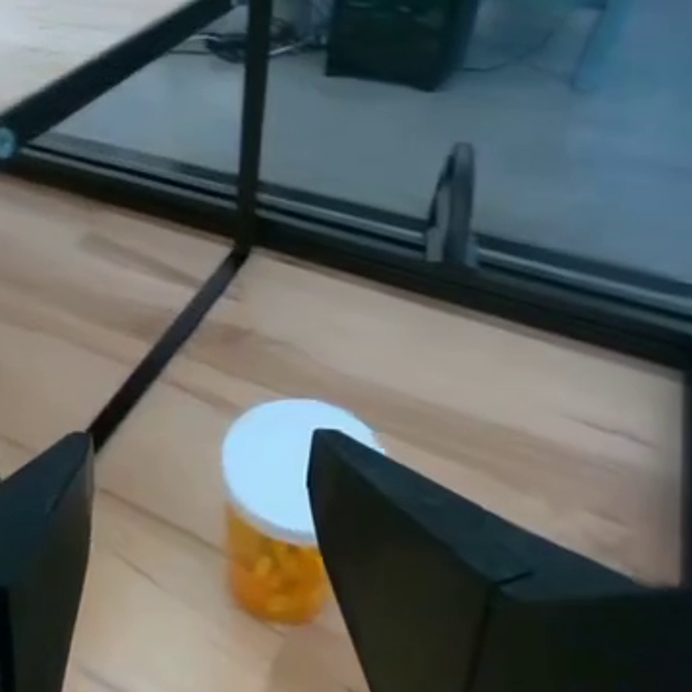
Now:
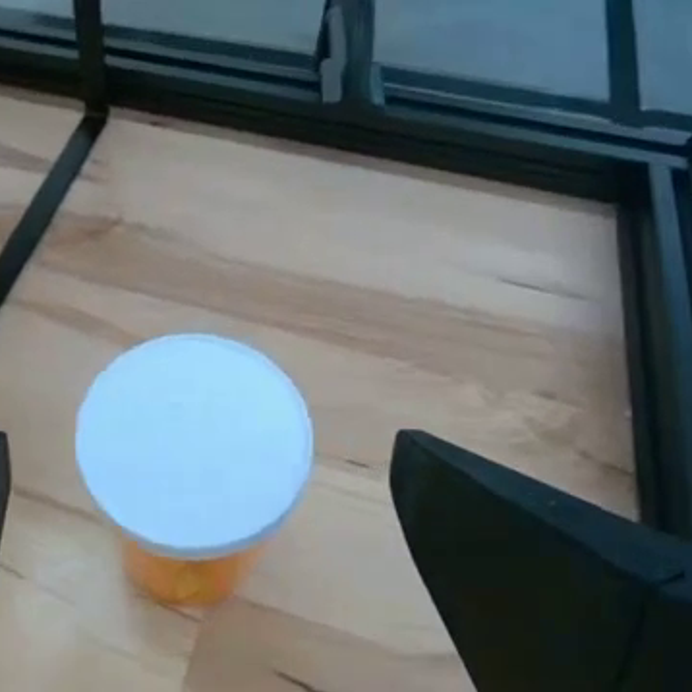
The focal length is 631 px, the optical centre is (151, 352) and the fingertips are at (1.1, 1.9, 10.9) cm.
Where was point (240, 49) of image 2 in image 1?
[364, 210]
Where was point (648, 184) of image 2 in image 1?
out of view
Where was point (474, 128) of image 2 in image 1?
[556, 295]
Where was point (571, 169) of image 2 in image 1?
[645, 337]
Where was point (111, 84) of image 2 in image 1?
[259, 230]
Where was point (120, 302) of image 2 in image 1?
[247, 391]
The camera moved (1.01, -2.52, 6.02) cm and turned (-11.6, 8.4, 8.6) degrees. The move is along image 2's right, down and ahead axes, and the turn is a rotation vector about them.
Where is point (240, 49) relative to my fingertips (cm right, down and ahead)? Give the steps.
Same point in image 1: (364, 210)
Lens distortion: small
Corrected for the turn = (364, 210) rotated by (11.6, -8.4, -8.6) degrees = (243, 50)
Shift in x = 243 − 240 = 3 px, too small to triangulate
Depth ≈ 29.2 cm
Right of the camera = (x − centre x) × depth ÷ focal length = (240 − 151) × 29.2 ÷ 631 = 4.1 cm
Down from the camera = (y − centre y) × depth ÷ focal length = (49 − 352) × 29.2 ÷ 631 = -14.0 cm
Offset = (right, down, depth) − fingertips = (4.1, -14.0, 29.2) − (1.1, 1.9, 10.9) = (3.0, -15.9, 18.3) cm
Between the fingers? no
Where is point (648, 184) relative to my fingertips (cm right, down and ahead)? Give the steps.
Same point in image 1: out of view, so can't triangulate
Depth ≈ 22.2 cm
Right of the camera ≈ 17.7 cm
Down from the camera ≈ -6.0 cm
Offset = (right, down, depth) − fingertips = (17.7, -6.0, 22.2) − (1.1, 1.9, 10.9) = (16.6, -7.9, 11.3) cm
Between the fingers? no
